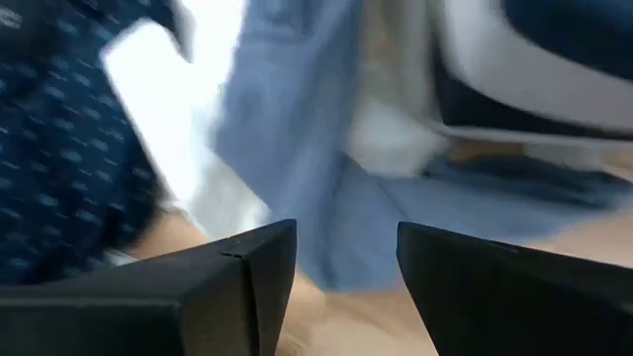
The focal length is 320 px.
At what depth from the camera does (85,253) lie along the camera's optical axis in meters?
0.17

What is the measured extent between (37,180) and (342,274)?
0.502ft

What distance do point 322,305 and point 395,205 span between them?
2.45 inches

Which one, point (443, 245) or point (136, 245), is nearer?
point (443, 245)

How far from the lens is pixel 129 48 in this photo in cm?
16.0

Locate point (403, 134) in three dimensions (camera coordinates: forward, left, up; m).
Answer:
(0.158, -0.042, 0.022)

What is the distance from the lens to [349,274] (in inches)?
6.33

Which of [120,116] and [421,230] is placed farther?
[120,116]

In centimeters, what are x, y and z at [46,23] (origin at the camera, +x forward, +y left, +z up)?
(15.4, 13.1, 7.6)

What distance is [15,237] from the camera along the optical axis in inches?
5.77

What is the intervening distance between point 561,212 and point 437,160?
59 mm

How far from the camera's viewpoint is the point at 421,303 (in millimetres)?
91

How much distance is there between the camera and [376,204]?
0.16 m

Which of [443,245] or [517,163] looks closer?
[443,245]

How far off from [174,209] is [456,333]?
0.524ft

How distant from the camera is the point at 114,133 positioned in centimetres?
15.9

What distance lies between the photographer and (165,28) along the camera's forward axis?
16.8 centimetres
